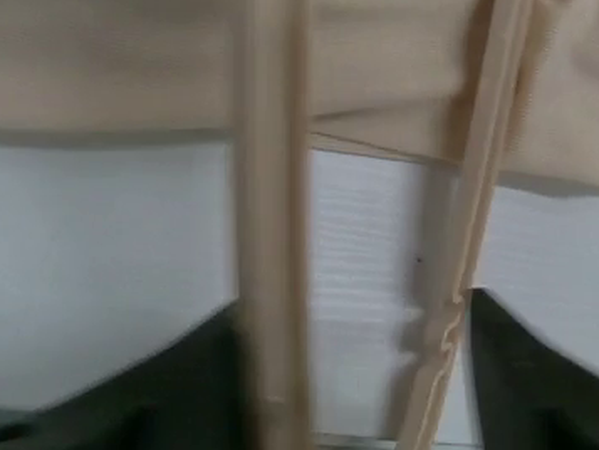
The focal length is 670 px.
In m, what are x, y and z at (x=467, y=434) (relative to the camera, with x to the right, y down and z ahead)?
(0.053, 0.066, 0.205)

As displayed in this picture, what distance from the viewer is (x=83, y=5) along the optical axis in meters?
0.18

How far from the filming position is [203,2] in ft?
0.58

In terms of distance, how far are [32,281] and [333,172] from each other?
8.5 cm

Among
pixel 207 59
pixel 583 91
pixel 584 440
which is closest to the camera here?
pixel 584 440

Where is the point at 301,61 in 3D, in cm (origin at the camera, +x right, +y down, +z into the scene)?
(0.1, -4.3, 17.5)

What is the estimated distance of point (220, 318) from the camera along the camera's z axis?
0.417 ft

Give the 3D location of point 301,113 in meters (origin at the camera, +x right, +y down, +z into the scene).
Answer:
(0.001, -0.030, 0.177)

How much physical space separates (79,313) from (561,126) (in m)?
0.15

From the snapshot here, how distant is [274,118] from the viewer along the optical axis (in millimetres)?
174

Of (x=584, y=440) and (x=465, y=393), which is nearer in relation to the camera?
(x=584, y=440)

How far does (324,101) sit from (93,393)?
0.385 feet

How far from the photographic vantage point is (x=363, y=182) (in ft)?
0.64

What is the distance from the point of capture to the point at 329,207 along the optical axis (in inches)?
7.62

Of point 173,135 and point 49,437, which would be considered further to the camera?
point 173,135

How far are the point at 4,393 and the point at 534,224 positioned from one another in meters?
0.16

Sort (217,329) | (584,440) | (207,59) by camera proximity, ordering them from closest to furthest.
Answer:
(584,440)
(217,329)
(207,59)

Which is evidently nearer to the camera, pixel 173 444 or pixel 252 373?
pixel 173 444

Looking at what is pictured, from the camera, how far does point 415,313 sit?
19.9 centimetres

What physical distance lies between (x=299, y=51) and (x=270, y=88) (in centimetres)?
1.2

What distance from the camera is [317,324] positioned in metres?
0.20

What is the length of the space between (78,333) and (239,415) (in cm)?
8.0

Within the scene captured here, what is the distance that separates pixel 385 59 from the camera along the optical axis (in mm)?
193
